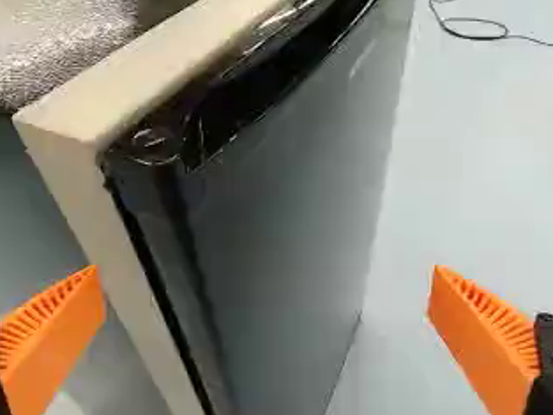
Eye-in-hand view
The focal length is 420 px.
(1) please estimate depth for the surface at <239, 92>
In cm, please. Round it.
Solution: 21 cm
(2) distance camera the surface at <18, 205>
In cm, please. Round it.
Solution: 25 cm
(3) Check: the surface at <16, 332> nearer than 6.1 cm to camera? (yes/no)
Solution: no
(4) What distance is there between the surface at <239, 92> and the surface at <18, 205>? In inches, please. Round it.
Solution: 6 in
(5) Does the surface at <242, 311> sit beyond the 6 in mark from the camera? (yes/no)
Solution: yes
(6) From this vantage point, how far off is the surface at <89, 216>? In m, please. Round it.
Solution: 0.21 m
